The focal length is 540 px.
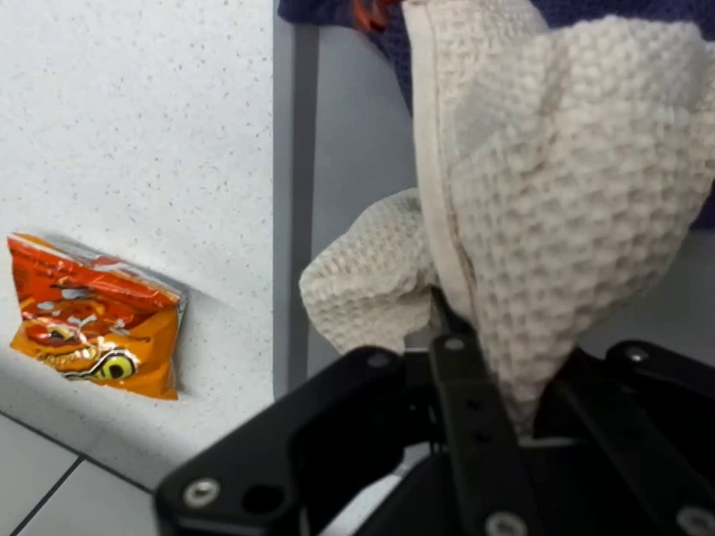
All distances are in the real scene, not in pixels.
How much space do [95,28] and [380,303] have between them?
26.6 centimetres

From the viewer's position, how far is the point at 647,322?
316mm

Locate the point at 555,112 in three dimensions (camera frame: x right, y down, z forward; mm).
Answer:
(42, -33, 112)

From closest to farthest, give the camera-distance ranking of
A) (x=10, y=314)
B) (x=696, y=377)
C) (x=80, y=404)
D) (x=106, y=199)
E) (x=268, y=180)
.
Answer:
(x=696, y=377), (x=268, y=180), (x=106, y=199), (x=10, y=314), (x=80, y=404)

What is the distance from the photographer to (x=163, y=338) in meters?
0.373

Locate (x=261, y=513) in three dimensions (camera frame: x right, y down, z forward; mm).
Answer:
(-15, 37, 84)

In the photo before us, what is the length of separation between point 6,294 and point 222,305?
0.592 feet

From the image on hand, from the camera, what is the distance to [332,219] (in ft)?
1.090

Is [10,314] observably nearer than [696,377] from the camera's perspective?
No

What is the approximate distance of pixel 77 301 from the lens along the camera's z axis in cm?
35.4

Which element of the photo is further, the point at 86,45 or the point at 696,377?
the point at 86,45

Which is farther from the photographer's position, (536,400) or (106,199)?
(106,199)

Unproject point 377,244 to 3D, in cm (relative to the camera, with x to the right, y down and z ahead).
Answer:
(0.6, -0.7, 16.2)

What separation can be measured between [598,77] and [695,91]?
2.2 cm

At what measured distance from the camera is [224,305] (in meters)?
0.384

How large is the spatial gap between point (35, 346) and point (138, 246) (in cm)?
9.1

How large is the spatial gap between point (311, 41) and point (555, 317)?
0.222 meters

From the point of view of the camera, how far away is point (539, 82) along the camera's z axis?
0.111 metres

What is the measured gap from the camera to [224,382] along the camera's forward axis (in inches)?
16.39

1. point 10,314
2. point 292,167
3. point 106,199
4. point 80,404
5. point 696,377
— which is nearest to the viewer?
point 696,377

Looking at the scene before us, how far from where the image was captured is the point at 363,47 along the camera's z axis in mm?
284

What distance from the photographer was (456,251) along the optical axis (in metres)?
0.136

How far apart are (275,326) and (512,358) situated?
255mm
